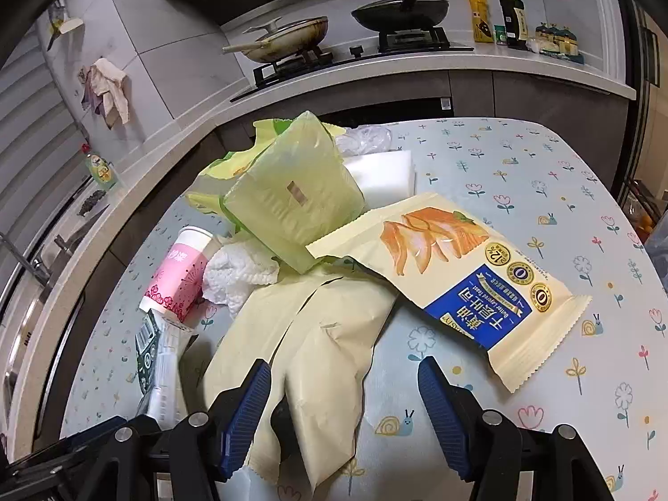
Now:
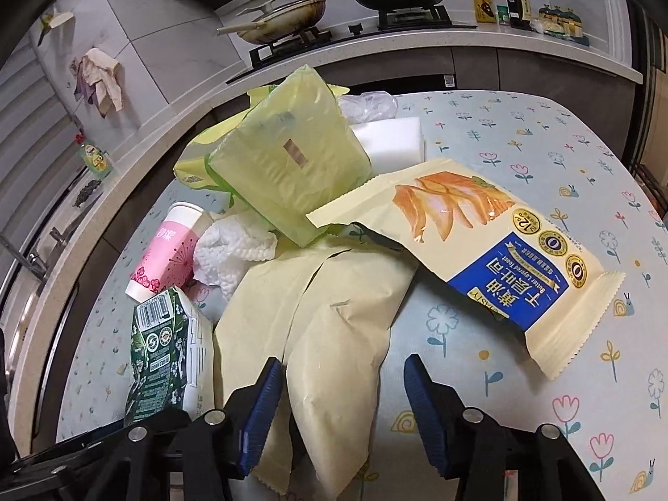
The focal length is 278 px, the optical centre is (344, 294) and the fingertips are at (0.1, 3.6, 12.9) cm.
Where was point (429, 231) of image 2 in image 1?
[409, 265]
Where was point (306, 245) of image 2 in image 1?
[305, 272]
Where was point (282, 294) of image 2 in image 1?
[280, 316]
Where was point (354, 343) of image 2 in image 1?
[340, 359]
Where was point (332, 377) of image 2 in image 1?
[320, 387]
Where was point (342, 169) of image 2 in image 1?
[337, 206]
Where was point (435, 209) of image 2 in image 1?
[416, 246]
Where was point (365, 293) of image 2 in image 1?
[351, 316]
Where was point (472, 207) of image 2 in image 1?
[449, 243]
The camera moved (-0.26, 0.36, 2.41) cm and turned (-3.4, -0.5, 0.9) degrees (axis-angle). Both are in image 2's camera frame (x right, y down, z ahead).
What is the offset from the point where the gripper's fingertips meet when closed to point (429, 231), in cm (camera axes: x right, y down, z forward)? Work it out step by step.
Match in image 1: (409, 265)
Lens distortion: too large to triangulate
Depth by eye: about 11.3 cm
Right of the camera: about 3.7 cm
Down from the camera: about -2.7 cm
From the fingertips = (right, down, depth) - fingertips = (3.7, -2.7, 11.3) - (0.1, 3.6, 12.9) = (3.6, -6.3, -1.6) cm
Between the fingers? no
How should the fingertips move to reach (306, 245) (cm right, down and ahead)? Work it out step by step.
Match in image 1: (305, 272)
Lens distortion: small
Without the rotation = (305, 272) rotated by (3.4, 0.5, -0.9) degrees = (307, 256)
Shift in y = 256 - 245 = 11 px
Pixels from centre = 256 - 294 = -38 px
Depth = (focal length * move down - pixels from centre * move ahead) / shift = (278 * 0.36 - (-38) * 2.41) / 11 = (100.08 - (-91.58)) / 11 = 191.66 / 11 = 17.4 cm
Right of the camera = (x - centre x) * depth / focal length = (306 - 344) * 17.4 / 278 = -2.4 cm
Down from the camera = (y - centre y) * depth / focal length = (245 - 294) * 17.4 / 278 = -3.1 cm
From the fingertips = (right, down, depth) - fingertips = (-2.4, -3.1, 17.4) - (0.1, 3.6, 12.9) = (-2.5, -6.7, 4.5) cm
Between the fingers? no
